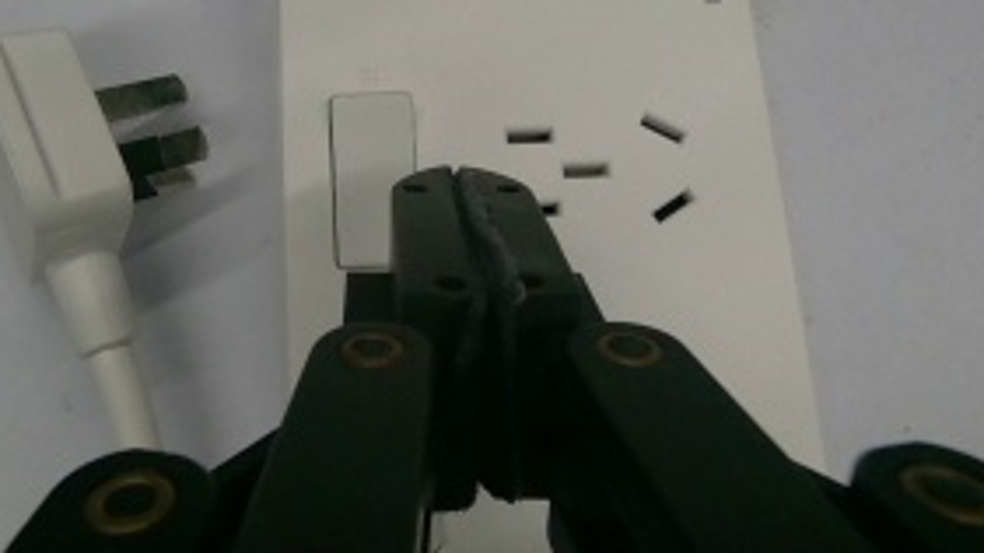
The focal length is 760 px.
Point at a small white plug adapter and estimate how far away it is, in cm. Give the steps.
Pixel: (40, 127)
Endpoints: (8, 37), (153, 419)
Size in the image = sqrt((153 - 8)^2 + (419 - 37)^2) = 409 px
Actual size: about 6.5 cm
Distance = focal length * actual size / size in the image = 760 * 6.5 / 409 = 12.1 cm
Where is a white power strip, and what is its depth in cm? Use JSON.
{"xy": [530, 50], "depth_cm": 13.3}
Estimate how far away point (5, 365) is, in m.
0.140
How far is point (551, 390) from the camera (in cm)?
7.8
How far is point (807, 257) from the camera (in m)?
0.152
